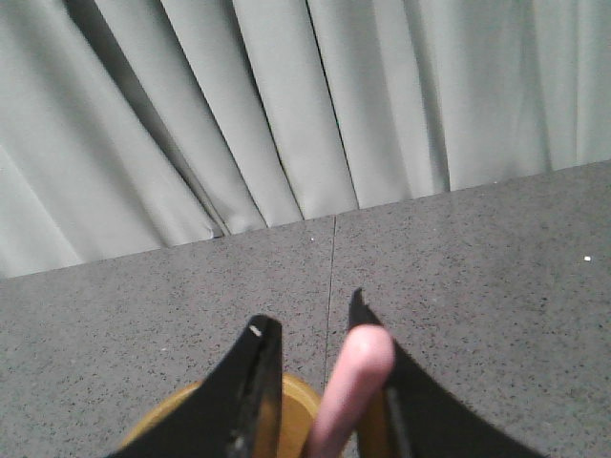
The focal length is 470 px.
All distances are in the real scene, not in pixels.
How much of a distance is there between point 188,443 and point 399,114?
0.509 metres

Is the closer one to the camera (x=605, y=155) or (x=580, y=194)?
(x=580, y=194)

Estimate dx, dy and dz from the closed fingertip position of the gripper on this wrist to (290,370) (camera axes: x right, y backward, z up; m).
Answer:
(-0.012, -0.254, -0.088)

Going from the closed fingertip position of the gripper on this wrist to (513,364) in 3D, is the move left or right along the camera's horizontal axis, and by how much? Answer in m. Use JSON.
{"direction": "right", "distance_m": 0.140}

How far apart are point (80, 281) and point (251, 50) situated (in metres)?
0.363

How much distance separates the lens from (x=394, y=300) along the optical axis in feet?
1.353

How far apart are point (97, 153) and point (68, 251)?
0.540 feet

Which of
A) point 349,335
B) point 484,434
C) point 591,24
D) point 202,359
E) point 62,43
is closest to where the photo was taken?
point 484,434

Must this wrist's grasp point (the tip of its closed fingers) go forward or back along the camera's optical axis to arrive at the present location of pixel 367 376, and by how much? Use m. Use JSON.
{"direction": "back", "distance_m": 0.035}

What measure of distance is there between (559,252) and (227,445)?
16.47 inches

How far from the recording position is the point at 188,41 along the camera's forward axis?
1.632 feet

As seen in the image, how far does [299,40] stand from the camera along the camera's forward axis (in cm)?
48.7

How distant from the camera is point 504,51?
488 millimetres

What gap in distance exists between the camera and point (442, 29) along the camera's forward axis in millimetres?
471

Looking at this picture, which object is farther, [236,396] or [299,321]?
[299,321]

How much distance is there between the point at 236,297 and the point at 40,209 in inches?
12.63

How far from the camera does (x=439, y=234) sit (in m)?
0.486

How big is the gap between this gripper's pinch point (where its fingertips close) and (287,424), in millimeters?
90

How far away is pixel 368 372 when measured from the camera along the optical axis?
0.081 metres

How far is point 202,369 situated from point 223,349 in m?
0.025

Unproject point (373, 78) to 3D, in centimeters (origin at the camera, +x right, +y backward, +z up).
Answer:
(7.8, -51.4, 15.2)

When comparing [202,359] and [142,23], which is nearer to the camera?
[202,359]

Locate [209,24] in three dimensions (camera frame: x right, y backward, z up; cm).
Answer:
(-9.7, -49.2, 20.2)

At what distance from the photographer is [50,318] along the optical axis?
545 millimetres

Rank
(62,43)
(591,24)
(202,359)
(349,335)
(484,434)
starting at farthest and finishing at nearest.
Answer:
(62,43) > (591,24) > (202,359) > (349,335) > (484,434)

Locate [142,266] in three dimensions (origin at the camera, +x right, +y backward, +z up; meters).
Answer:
(-0.203, -0.598, -0.062)

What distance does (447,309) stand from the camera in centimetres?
38.5
